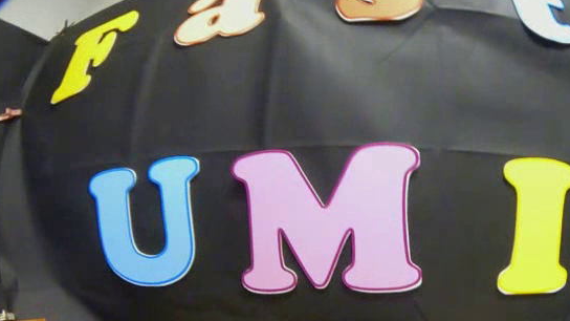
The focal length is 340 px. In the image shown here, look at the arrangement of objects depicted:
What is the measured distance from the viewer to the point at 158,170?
774mm

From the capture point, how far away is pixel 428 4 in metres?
0.645

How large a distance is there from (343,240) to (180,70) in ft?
2.025

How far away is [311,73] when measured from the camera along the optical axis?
686 mm

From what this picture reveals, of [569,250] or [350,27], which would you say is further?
[350,27]

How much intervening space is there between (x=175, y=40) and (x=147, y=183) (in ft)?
1.388

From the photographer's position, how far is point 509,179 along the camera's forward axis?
0.533m

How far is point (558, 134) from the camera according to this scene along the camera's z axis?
0.522 meters

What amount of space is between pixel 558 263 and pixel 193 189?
2.641 feet

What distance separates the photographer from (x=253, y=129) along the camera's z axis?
712 millimetres

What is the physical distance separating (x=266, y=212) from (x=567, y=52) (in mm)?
779

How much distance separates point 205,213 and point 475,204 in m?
0.557

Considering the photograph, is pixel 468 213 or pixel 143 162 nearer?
pixel 468 213

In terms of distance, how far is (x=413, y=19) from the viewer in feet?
2.122

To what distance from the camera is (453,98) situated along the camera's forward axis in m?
0.598

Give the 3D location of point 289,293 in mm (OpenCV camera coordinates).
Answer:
(0, 301, 637)

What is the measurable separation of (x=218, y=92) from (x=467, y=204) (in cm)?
59.6

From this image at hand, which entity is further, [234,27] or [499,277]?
[234,27]

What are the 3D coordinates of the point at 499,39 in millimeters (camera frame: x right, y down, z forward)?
(416, -337, 589)

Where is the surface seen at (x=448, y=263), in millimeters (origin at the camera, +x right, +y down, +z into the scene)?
(307, 214, 546)

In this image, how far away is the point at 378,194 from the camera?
0.602 m
